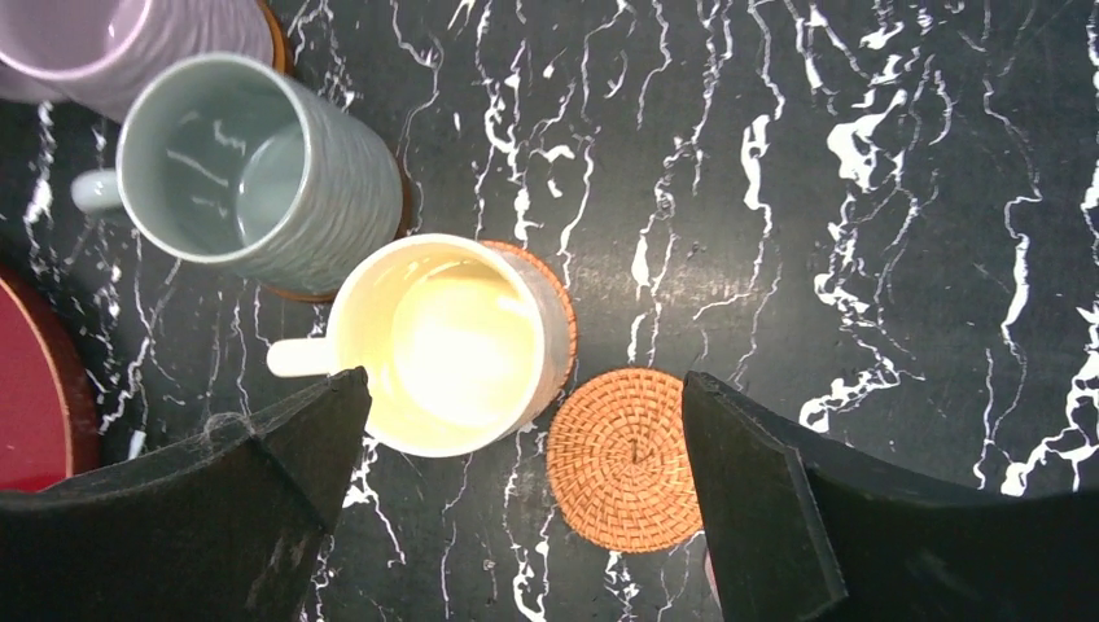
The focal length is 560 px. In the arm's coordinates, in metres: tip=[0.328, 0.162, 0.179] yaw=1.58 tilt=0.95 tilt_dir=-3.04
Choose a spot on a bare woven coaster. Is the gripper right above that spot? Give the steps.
Bare woven coaster: pixel (616, 454)
Where the gripper would land: (556, 372)
Error right in the picture: about 0.026 m
Error up in the picture: about -0.046 m
Picture right, in the arm's axes = (cos(yaw), sin(yaw)) = (cos(1.58), sin(1.58)) = (-0.009, 1.000)
Picture up, in the arm's axes = (-sin(yaw), cos(yaw)) = (-1.000, -0.009)
Move = error right * picture right + error up * picture up = 0.026 * (-0.009, 1.000) + (-0.046) * (-1.000, -0.009) = (0.046, 0.026) m
Goal = tip + move = (0.328, 0.162) + (0.046, 0.026) = (0.374, 0.188) m
Length of the move = sqrt(0.046^2 + 0.026^2) = 0.053 m
Lined up (within 0.02 m)? 0.053 >= 0.02, so no
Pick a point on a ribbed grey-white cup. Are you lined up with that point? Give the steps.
Ribbed grey-white cup: pixel (253, 182)
Where the gripper would land: (556, 372)
Error right in the picture: about -0.175 m
Error up in the picture: about 0.105 m
Picture right, in the arm's axes = (cos(yaw), sin(yaw)) = (cos(1.58), sin(1.58)) = (-0.009, 1.000)
Picture up, in the arm's axes = (-sin(yaw), cos(yaw)) = (-1.000, -0.009)
Move = error right * picture right + error up * picture up = -0.175 * (-0.009, 1.000) + 0.105 * (-1.000, -0.009) = (-0.103, -0.176) m
Goal = tip + move = (0.328, 0.162) + (-0.103, -0.176) = (0.225, -0.014) m
Length of the move = sqrt((-0.103)^2 + (-0.176)^2) = 0.204 m
Lined up (within 0.02 m)? 0.204 >= 0.02, so no
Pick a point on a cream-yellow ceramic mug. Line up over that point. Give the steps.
Cream-yellow ceramic mug: pixel (447, 318)
Where the gripper would land: (556, 372)
Error right in the picture: about -0.065 m
Error up in the picture: about 0.028 m
Picture right, in the arm's axes = (cos(yaw), sin(yaw)) = (cos(1.58), sin(1.58)) = (-0.009, 1.000)
Picture up, in the arm's axes = (-sin(yaw), cos(yaw)) = (-1.000, -0.009)
Move = error right * picture right + error up * picture up = -0.065 * (-0.009, 1.000) + 0.028 * (-1.000, -0.009) = (-0.027, -0.065) m
Goal = tip + move = (0.328, 0.162) + (-0.027, -0.065) = (0.301, 0.097) m
Length of the move = sqrt((-0.027)^2 + (-0.065)^2) = 0.070 m
Lined up already (within 0.02 m)? 0.070 >= 0.02, so no
